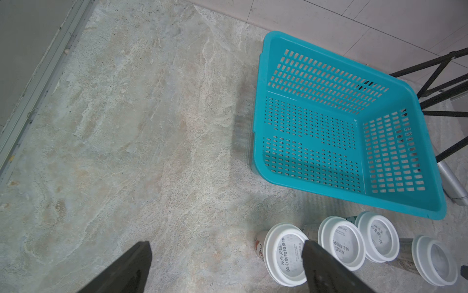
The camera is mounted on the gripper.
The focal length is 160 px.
**From the wrist camera's view, if the gripper slides left, is it moving away from or toward the white-lidded yogurt cup at (278,244)?
(A) away from
(B) toward**
(A)

**Ignoring the half of the frame that the part of the teal basket at (342,142) is in, which half remains to look at, left or right?
(A) right
(B) left**
(B)

